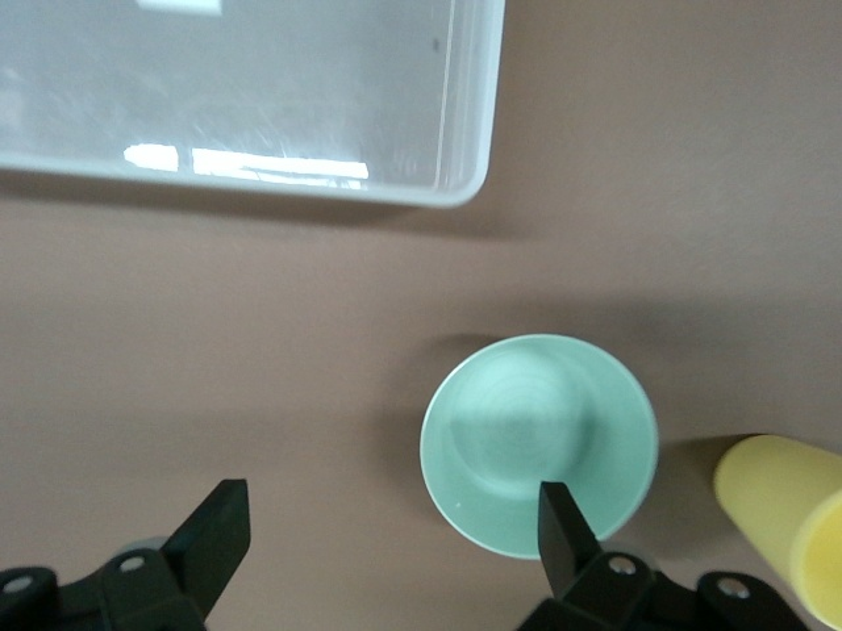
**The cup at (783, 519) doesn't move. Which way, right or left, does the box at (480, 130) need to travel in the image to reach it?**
Right

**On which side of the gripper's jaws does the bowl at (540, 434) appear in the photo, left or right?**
Right

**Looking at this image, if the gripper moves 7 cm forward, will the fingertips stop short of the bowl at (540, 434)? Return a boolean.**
True

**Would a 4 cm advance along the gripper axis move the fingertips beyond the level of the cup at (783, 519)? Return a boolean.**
False

